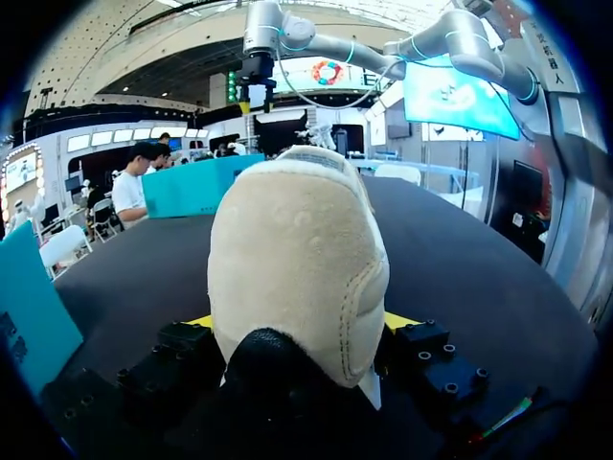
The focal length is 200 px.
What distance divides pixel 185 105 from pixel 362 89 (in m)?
6.832

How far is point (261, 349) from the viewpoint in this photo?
5.3 cm

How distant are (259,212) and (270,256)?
15 millimetres

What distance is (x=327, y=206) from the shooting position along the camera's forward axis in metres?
0.063

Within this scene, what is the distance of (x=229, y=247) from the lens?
0.215 ft

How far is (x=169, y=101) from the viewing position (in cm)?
523.2

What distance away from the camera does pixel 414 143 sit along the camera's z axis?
177.76 inches

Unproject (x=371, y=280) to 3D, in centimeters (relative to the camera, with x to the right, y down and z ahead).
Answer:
(2.2, 1.5, 6.3)

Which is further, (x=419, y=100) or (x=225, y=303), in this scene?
(x=419, y=100)

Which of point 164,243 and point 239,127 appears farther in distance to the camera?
point 239,127

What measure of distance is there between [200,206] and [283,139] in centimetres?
669.7

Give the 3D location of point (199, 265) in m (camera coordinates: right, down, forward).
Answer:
(-0.144, 0.043, 0.251)

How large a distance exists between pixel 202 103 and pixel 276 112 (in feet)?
10.142

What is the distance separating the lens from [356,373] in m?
0.060

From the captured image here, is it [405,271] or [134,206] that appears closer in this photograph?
[405,271]

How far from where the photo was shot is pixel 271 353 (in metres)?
0.052

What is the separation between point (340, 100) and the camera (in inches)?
239.37

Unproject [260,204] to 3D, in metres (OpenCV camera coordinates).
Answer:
(-0.014, -0.010, 0.064)

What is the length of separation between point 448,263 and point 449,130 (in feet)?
13.942

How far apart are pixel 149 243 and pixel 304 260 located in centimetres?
41.1

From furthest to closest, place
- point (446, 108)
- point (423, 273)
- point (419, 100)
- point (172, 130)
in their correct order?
1. point (172, 130)
2. point (419, 100)
3. point (446, 108)
4. point (423, 273)

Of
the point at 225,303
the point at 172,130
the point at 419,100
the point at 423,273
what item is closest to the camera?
the point at 225,303

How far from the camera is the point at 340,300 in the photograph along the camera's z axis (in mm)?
60
